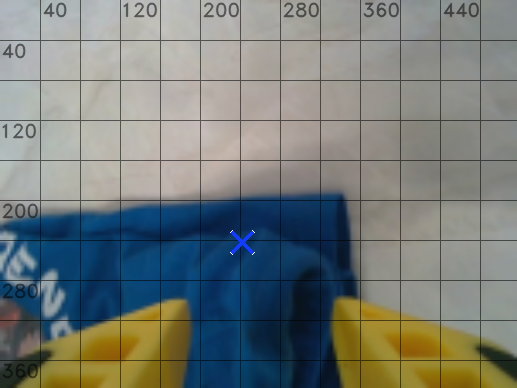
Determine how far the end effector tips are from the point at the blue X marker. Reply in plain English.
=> Distance from the fingertips to the point at the blue X marker: 2 inches.
